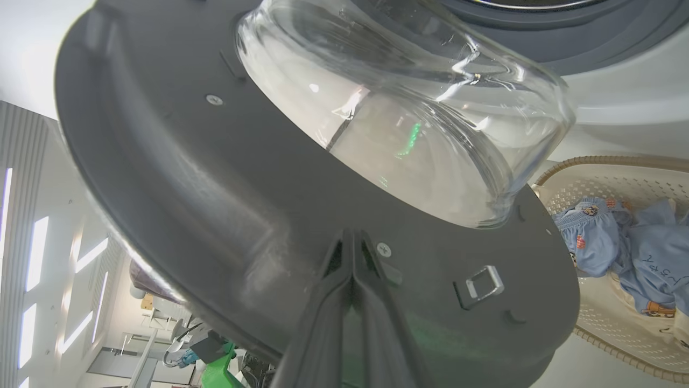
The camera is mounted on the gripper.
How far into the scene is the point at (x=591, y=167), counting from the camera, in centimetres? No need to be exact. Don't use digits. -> thirty-eight centimetres
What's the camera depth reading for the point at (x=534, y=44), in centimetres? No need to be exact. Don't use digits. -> twenty-nine centimetres
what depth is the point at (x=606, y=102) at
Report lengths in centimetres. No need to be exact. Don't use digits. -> twenty-seven centimetres
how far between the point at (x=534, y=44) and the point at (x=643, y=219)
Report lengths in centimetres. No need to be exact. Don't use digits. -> twenty-nine centimetres
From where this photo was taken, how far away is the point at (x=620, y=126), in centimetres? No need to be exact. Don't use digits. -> twenty-seven centimetres
